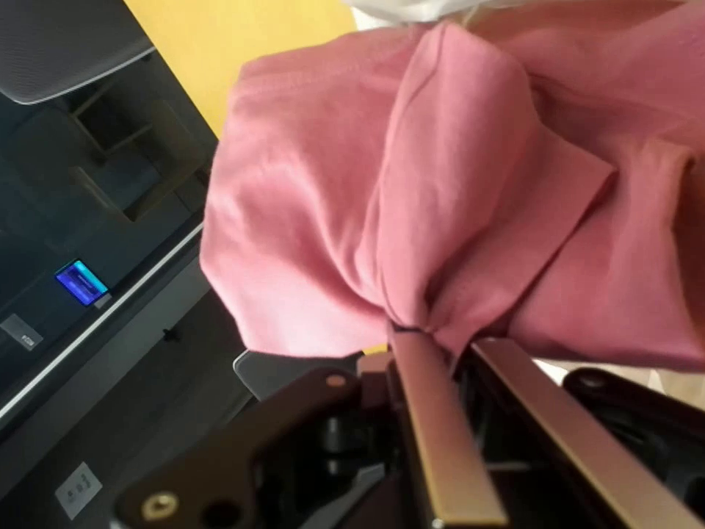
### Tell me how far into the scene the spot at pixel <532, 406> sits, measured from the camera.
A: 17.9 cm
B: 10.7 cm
B: 10.7 cm

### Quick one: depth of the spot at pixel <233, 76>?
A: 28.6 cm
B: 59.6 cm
B: 59.6 cm

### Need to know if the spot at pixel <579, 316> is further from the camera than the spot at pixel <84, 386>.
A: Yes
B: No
B: No

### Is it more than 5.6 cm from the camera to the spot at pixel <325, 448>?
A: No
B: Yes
B: Yes

